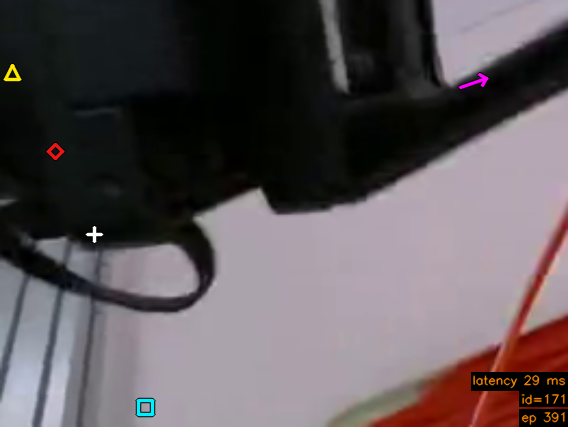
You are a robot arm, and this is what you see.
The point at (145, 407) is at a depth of 22 inches.
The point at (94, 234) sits 4 inches from the camera.
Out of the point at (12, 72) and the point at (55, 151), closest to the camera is the point at (55, 151).
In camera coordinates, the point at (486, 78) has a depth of 4 inches.
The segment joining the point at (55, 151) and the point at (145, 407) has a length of 19 inches.
